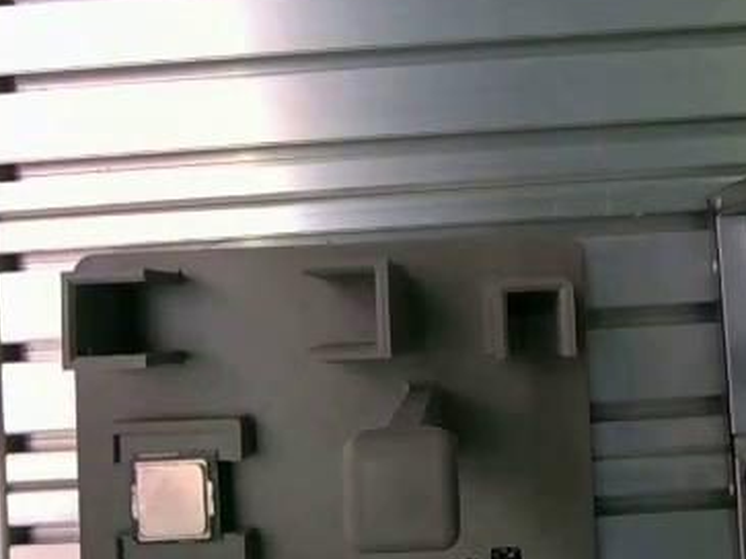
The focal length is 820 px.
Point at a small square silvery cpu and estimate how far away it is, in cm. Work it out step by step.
Location: (169, 486)
Edges: (173, 459), (173, 541)
Size in the image = 541 − 459 = 82 px
Actual size ≈ 3.4 cm
Distance from the camera = focal length × actual size / size in the image = 820 × 3.4 / 82 = 34.0 cm
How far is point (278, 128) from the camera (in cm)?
35.7
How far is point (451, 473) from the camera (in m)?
0.205
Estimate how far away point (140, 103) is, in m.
0.360
